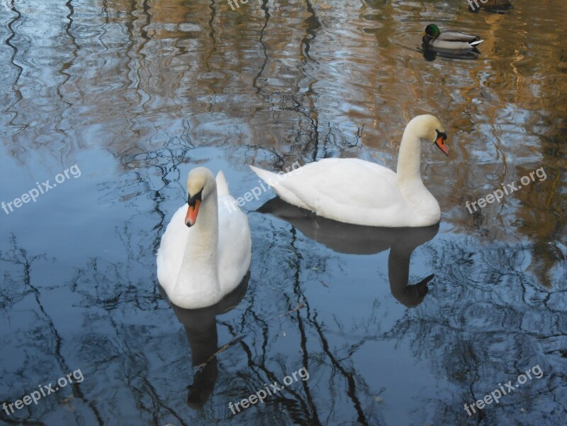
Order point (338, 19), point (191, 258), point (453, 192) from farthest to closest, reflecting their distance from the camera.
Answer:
point (338, 19) → point (453, 192) → point (191, 258)

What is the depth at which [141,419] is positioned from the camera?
4734 mm

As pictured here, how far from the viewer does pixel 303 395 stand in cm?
505

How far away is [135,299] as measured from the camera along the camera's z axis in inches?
236

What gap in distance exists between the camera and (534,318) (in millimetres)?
5980

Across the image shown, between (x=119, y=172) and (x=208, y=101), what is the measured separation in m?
2.72

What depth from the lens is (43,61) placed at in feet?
39.0

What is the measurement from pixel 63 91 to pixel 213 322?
20.2ft

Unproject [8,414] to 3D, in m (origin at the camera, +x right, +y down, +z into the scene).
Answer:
(-1.85, 1.36, 4.80)

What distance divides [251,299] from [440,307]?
1.63 m

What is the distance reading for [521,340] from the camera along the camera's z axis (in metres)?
5.69

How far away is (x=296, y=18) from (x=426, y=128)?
872 cm

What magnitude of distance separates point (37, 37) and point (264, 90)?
4905 millimetres

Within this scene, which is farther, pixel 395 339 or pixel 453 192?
pixel 453 192

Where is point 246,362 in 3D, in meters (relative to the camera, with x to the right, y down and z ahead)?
(-0.27, 1.12, 5.32)

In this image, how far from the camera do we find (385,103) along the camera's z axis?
35.3 ft

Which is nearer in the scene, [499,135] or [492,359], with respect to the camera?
[492,359]

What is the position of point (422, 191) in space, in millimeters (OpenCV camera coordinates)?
(1464, -228, 7516)

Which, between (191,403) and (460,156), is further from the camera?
(460,156)

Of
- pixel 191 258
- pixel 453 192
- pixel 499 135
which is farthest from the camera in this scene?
pixel 499 135

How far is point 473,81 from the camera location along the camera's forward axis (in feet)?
39.3

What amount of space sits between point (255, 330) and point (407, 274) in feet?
5.70

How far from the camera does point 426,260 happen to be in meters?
6.90
